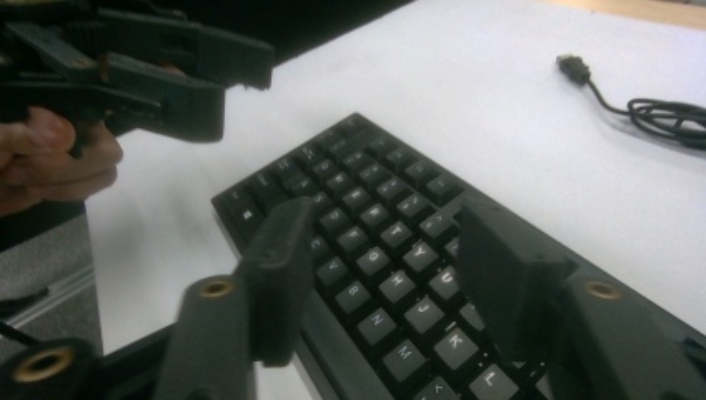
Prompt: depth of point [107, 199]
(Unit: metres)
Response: Approx. 0.296 m

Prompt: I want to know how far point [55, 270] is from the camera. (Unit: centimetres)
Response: Approx. 115.5 cm

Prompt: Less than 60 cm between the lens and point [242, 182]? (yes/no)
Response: Yes

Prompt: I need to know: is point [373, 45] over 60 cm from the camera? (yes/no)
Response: No

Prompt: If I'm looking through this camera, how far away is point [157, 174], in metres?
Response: Approx. 0.307 m

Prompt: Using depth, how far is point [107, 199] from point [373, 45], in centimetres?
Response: Approx. 30.0 cm

